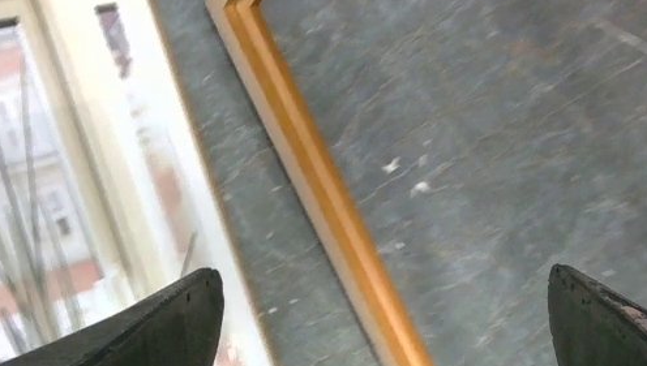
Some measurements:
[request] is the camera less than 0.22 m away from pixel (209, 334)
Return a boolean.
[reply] true
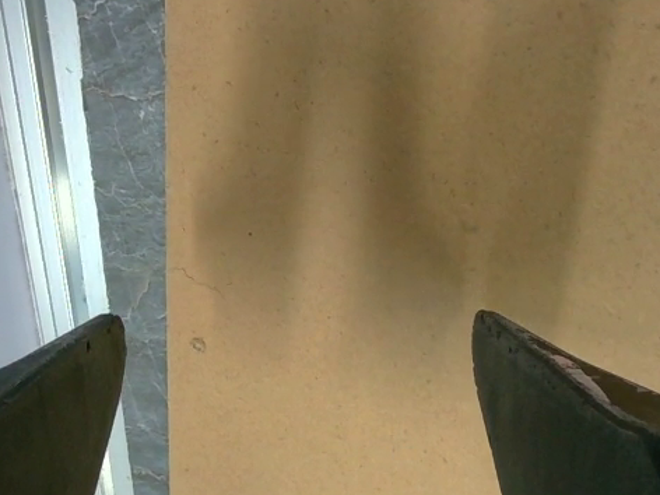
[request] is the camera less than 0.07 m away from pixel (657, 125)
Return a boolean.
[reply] false
